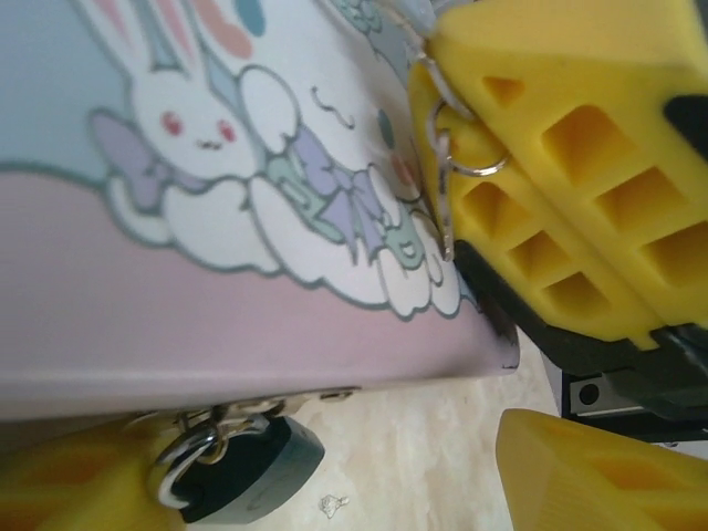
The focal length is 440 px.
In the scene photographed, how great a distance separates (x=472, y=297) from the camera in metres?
0.09

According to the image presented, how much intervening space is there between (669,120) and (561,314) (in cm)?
4.0

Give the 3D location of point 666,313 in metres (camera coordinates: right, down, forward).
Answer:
(0.052, 0.007, 0.069)

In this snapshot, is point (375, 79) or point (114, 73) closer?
point (114, 73)

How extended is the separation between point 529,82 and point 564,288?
0.137 feet

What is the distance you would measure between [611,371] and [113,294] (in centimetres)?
8.8

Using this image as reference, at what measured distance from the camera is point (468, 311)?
0.282 feet

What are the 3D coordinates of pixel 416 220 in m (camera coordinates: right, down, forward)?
(0.012, -0.009, 0.077)

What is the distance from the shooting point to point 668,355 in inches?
2.91

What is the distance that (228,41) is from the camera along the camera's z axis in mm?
49

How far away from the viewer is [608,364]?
0.08 m

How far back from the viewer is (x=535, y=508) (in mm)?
74

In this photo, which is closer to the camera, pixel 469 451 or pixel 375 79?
pixel 375 79

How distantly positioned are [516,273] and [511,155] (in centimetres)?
2.5

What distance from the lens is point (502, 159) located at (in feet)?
0.23

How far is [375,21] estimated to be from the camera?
0.273ft

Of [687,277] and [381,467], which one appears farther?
[381,467]

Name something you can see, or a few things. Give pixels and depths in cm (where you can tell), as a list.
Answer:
- hasp [260, 407]
- key [447, 221]: 8.0 cm
- wire ring [474, 160]
- bench [443, 443]: 23.3 cm
- padlock [238, 478]
- tin [166, 332]: 3.8 cm
